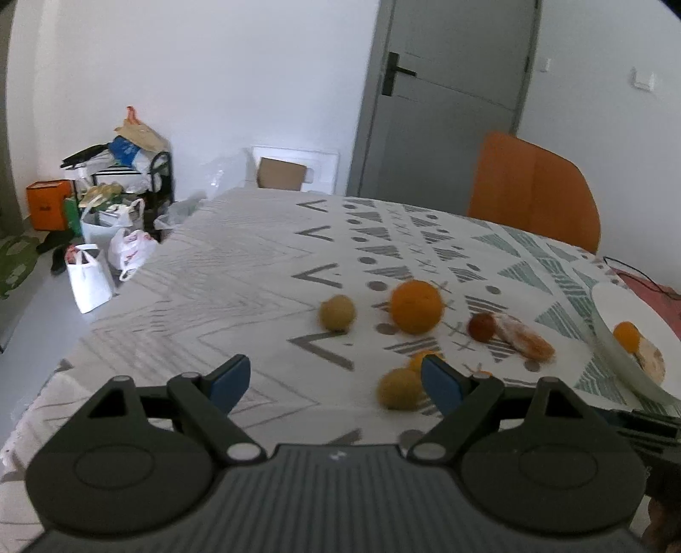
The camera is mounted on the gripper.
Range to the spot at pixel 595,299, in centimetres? 26.9 centimetres
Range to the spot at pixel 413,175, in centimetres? 159.4 centimetres
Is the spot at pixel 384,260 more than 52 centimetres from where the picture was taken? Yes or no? No
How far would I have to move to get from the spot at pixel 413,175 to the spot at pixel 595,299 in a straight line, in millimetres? 1460 millimetres
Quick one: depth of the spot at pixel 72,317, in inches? 41.5 inches
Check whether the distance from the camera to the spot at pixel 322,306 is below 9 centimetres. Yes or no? No
